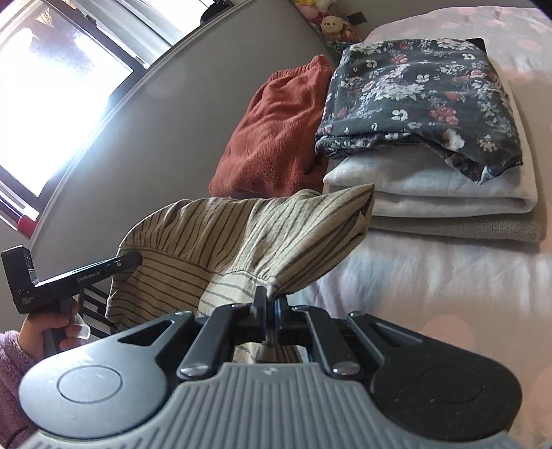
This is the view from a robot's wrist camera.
<question>Verify: the spot at pixel (106, 243) has smaller depth from the camera than the bed @ (431, 276). Write 1 for yes and 0 for no.</question>
<answer>0</answer>
<question>Verify: the spot at pixel (154, 170) has smaller depth from the camera than the spot at pixel (227, 420). Write 1 for yes and 0 for no.</question>
<answer>0</answer>
<question>Verify: the spot at pixel (472, 280) has smaller depth from the camera than the spot at pixel (204, 118). Write 1 for yes and 0 for no.</question>
<answer>1</answer>
<question>Need depth of the spot at pixel (206, 114) from the camera. In inches, please.</question>
<answer>45.8 inches</answer>
<question>Please report the distance between the lens and the spot at pixel (204, 40). In inches, please.</question>
<answer>40.8 inches</answer>
<question>Between the bed @ (431, 276) and the spot at pixel (472, 280), how far is it, in inches?</question>
<answer>2.0 inches</answer>
